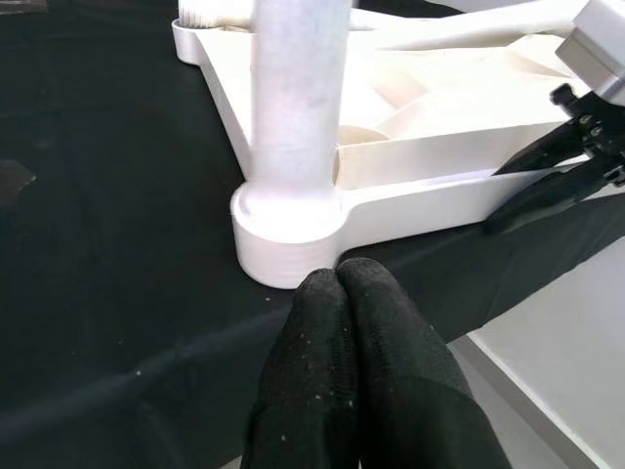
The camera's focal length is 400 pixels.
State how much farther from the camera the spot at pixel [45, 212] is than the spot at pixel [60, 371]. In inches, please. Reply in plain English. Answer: The spot at pixel [45, 212] is more remote from the camera than the spot at pixel [60, 371] by 2.6 inches.
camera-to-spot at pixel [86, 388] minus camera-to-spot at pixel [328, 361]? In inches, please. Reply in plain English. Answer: Along the optical axis, the spot at pixel [86, 388] is offset behind the spot at pixel [328, 361] by 4.7 inches.
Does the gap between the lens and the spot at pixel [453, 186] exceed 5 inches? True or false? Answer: True
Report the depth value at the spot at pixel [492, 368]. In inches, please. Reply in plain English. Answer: The spot at pixel [492, 368] lies at roughly 34.0 inches from the camera.
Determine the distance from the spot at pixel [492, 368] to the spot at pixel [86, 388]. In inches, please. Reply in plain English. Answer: Measured in 3D, the distance from the spot at pixel [492, 368] to the spot at pixel [86, 388] is 34.3 inches.
